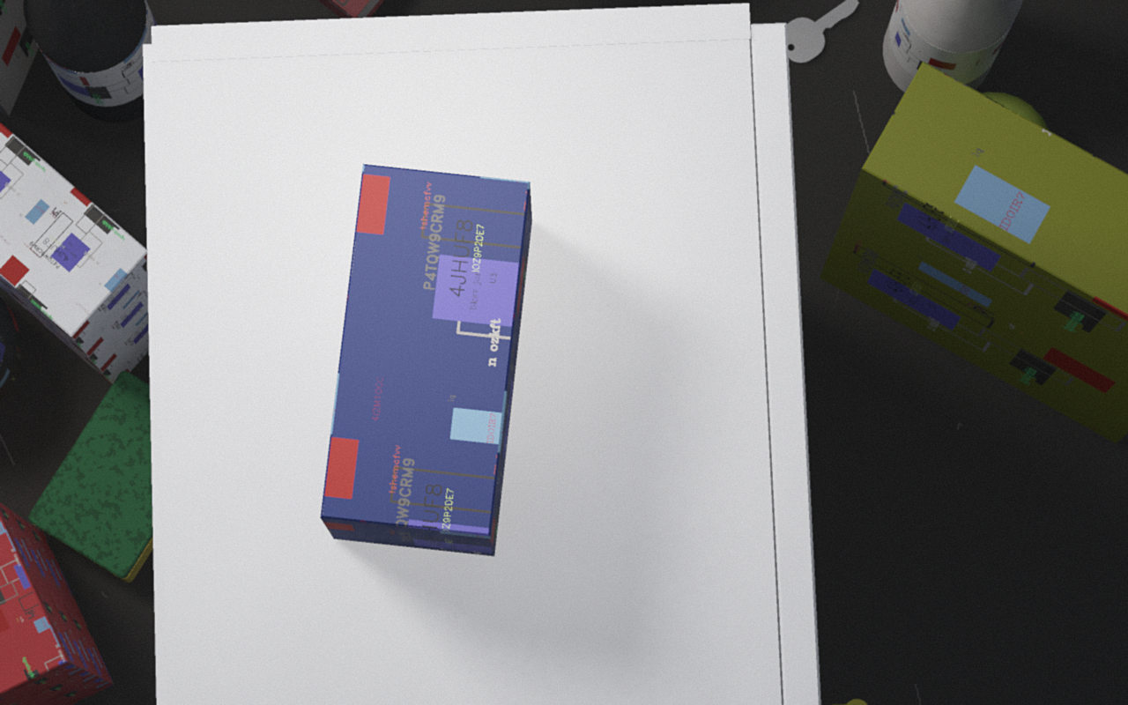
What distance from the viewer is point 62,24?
5.736 feet

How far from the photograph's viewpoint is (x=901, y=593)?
6.142 feet

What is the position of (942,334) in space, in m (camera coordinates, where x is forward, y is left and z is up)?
(1.863, -0.201, 0.010)

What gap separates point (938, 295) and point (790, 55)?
0.20m

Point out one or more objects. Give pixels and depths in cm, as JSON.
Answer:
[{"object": "sponge", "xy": [107, 485], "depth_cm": 185.2}]

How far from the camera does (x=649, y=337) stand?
53.27 inches

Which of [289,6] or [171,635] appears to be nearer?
[171,635]

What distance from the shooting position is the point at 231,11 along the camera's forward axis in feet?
6.31

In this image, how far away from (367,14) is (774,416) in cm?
63.9

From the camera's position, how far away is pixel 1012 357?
1.82 m

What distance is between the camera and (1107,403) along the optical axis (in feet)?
5.91

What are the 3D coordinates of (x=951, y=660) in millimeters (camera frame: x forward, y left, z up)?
(1867, -206, -164)

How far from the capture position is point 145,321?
1.83 metres

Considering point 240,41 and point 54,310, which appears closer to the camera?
point 240,41

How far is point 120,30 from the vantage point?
5.804 ft

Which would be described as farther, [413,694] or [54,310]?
[54,310]

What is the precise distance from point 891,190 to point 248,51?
1.244 feet
